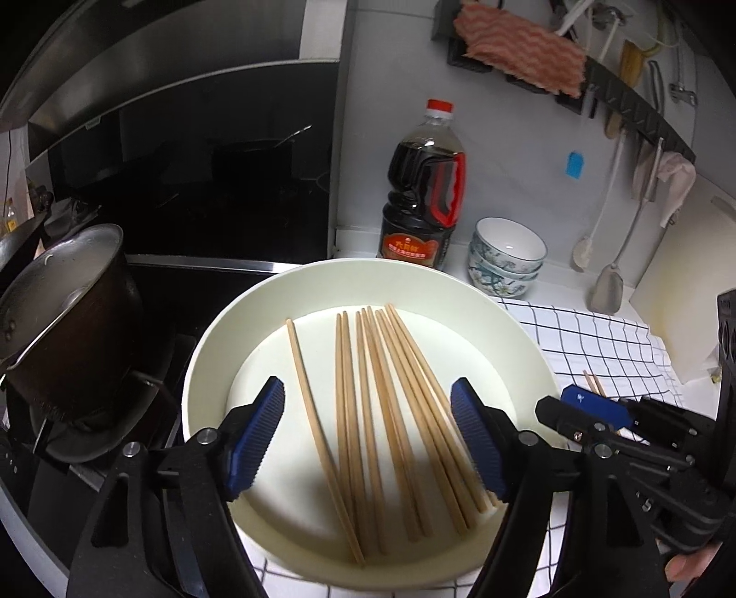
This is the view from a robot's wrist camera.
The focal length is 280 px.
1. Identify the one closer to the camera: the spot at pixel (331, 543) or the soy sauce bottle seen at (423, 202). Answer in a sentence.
That would be the spot at pixel (331, 543).
